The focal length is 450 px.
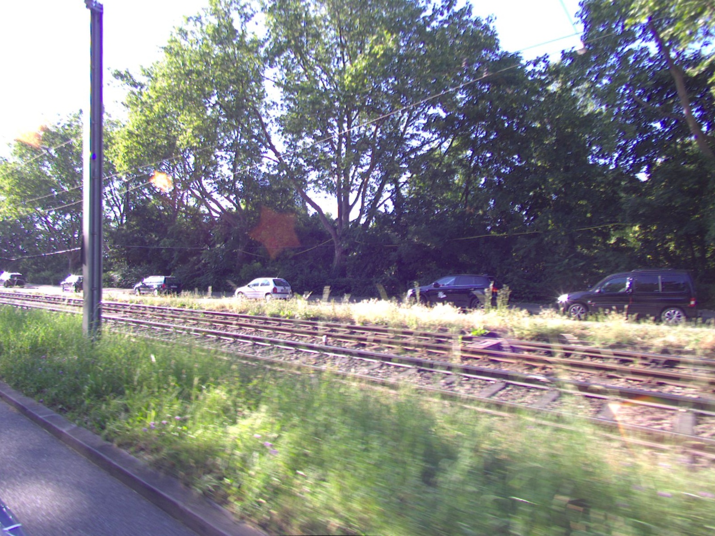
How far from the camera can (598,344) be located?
30.0 ft

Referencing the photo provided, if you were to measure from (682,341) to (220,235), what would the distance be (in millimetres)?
28946

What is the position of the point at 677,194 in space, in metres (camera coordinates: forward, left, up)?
(17.94, -12.27, 2.74)

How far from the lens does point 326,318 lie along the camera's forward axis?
13.5 metres

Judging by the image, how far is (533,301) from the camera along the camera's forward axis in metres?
22.5

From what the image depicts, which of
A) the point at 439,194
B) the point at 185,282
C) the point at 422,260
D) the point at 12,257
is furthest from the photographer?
the point at 12,257

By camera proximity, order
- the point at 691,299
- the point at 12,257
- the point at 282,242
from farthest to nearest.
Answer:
the point at 12,257
the point at 282,242
the point at 691,299

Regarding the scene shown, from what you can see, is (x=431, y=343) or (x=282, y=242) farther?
(x=282, y=242)

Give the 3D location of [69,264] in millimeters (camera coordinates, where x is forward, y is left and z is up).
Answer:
(54409, 36502, 427)

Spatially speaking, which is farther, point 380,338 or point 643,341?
point 380,338

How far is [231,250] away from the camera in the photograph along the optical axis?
32.6 m

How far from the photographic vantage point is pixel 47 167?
49.4 meters

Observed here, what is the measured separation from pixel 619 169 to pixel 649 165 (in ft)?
14.8

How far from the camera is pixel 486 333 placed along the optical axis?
1047 cm

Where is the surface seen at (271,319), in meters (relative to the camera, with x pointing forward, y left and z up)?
(14.36, 2.81, -1.62)

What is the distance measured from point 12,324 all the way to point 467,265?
2103 centimetres

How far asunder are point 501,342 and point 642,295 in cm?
862

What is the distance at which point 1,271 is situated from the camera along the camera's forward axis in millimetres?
67943

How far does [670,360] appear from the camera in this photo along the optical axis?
25.2ft

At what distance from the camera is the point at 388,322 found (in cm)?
1256

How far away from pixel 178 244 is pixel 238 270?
346 inches

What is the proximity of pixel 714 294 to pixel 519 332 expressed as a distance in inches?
532

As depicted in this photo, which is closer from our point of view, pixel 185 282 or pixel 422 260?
pixel 422 260
